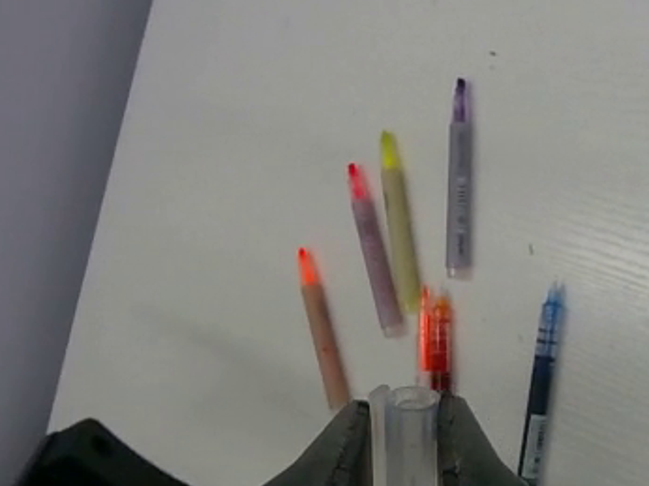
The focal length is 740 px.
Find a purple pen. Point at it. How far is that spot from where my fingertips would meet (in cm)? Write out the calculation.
Where the fingertips would meet: at (407, 416), depth ≈ 14.9 cm
Purple pen: at (389, 314), depth ≈ 39.5 cm
Ahead = object depth - fingertip depth = 39.5 - 14.9 = 24.6 cm
Right of the fingertips ≈ -1.8 cm
Down from the fingertips ≈ -2.2 cm
Distance = √(ahead² + right² + down²) = √(24.6² + (-1.8)² + (-2.2)²) = 24.8 cm
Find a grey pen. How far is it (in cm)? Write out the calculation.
Position in the image: (460, 119)
Opposite edges: (459, 77), (459, 273)
Size in pixels = 273 - 77 = 196 px
True size ≈ 10.3 cm
Depth = focal length × true size / size in pixels = 740 × 10.3 / 196 = 38.9 cm
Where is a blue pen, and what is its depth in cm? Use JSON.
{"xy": [531, 456], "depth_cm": 34.0}
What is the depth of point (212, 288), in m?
0.492
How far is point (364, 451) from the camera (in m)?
0.118
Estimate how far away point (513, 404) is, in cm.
35.6
